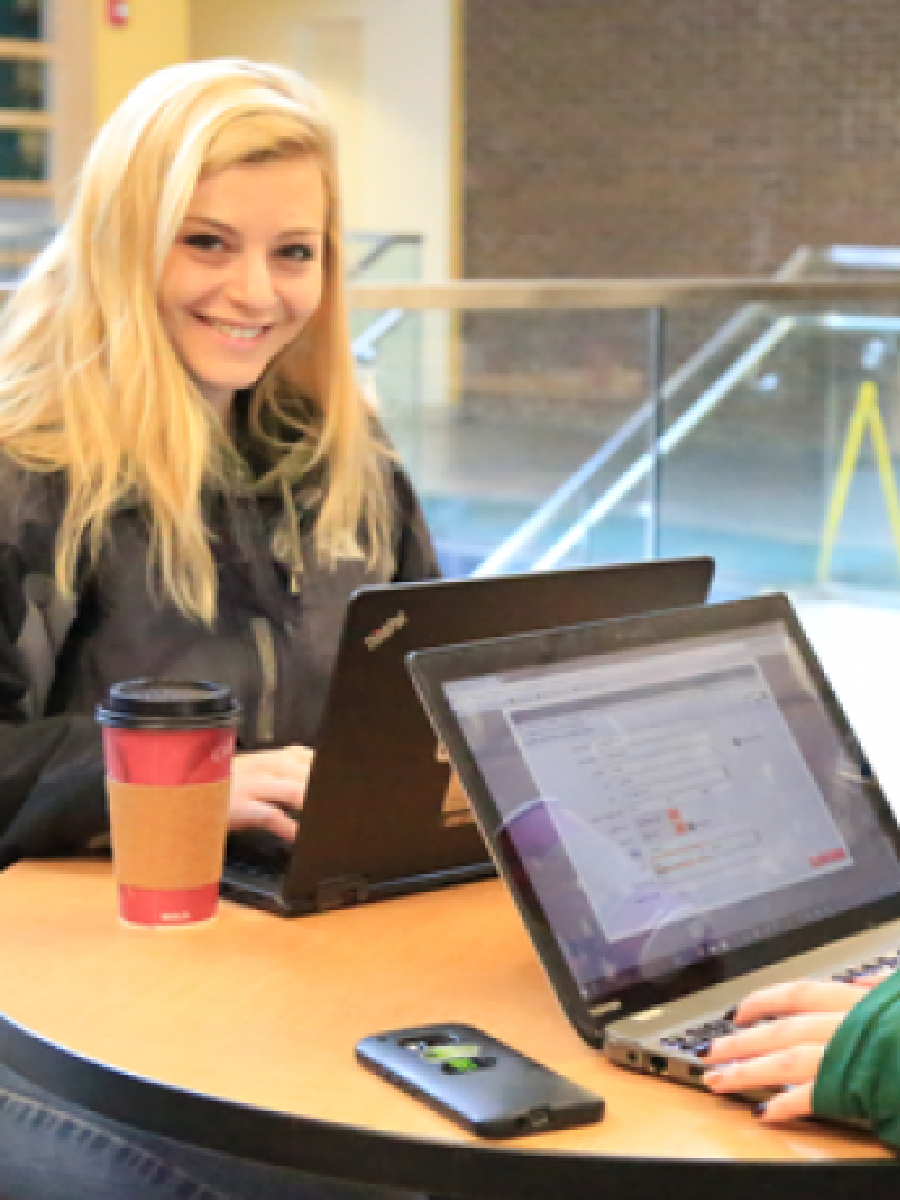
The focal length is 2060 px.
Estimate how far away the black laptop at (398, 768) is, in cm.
148.8
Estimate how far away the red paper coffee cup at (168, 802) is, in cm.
140.7
